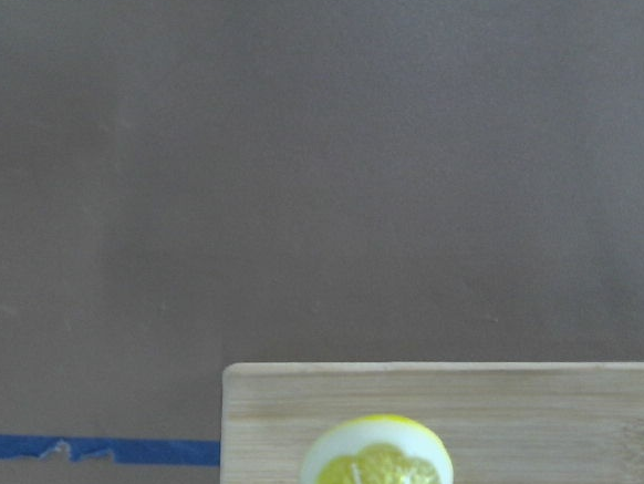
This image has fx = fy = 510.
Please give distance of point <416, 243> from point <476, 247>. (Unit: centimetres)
2.6 cm
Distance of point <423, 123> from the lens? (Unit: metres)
0.233 m
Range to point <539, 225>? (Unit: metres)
0.222 m
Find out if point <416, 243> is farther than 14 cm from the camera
yes
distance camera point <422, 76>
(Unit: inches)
9.3 in
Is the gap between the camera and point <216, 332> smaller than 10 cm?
no
